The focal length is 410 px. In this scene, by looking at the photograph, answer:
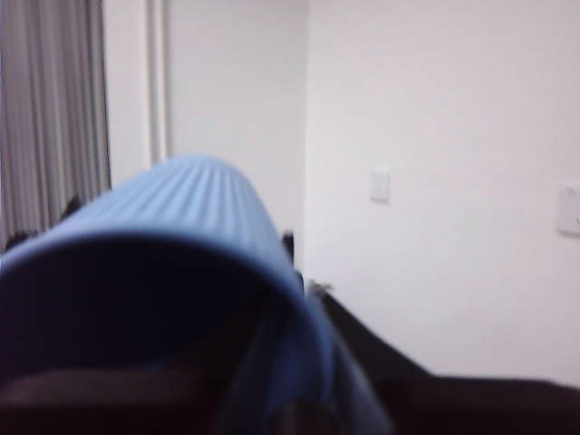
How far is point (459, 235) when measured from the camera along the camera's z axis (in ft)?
3.070

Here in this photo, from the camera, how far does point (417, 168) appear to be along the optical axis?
1.008 metres

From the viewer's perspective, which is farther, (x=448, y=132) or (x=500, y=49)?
(x=448, y=132)

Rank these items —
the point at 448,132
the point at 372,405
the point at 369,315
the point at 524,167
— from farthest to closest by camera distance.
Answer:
the point at 369,315, the point at 448,132, the point at 524,167, the point at 372,405

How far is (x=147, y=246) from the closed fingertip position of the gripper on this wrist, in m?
0.067

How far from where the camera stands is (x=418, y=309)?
1065 millimetres

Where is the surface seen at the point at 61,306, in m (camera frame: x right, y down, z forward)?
(-0.071, 0.027, 0.124)

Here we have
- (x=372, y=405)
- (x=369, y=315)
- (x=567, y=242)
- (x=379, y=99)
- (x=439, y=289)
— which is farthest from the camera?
(x=369, y=315)

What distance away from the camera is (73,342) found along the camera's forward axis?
128 mm

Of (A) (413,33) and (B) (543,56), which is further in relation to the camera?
(A) (413,33)

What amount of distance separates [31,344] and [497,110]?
900 millimetres

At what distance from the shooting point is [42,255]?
3.51 inches

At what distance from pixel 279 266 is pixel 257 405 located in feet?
0.127

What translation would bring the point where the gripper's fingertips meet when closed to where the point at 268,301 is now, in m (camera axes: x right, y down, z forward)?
(-0.008, -0.002, -0.018)

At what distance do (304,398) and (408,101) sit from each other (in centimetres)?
99.9

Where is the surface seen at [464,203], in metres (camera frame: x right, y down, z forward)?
(0.373, -0.028, 0.915)

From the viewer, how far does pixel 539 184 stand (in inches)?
30.64

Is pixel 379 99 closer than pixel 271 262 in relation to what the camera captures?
No

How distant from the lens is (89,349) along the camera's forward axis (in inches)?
5.24

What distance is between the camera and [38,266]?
0.371 ft

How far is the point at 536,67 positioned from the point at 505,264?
1.269ft

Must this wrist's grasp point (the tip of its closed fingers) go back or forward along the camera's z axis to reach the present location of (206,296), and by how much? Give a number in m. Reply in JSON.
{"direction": "forward", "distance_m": 0.037}

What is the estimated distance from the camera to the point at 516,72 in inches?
31.29

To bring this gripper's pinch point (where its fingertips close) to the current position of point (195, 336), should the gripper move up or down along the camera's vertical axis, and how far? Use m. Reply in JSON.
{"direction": "down", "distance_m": 0.022}

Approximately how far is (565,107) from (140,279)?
814 mm

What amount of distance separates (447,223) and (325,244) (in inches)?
17.84

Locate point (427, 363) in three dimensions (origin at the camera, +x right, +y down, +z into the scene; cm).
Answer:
(33.7, 38.4, 106.5)
